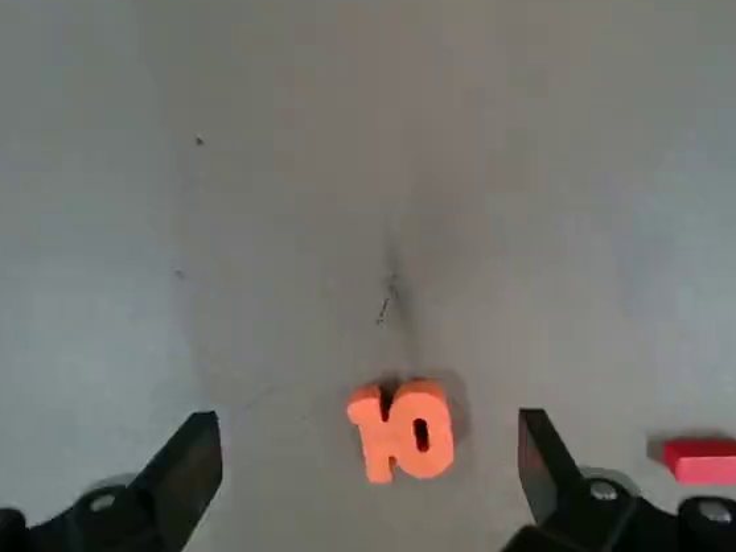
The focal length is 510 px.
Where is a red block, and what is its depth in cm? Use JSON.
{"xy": [722, 462], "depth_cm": 19.9}
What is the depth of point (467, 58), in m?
0.20
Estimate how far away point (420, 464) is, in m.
0.20
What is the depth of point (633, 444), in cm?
21.1
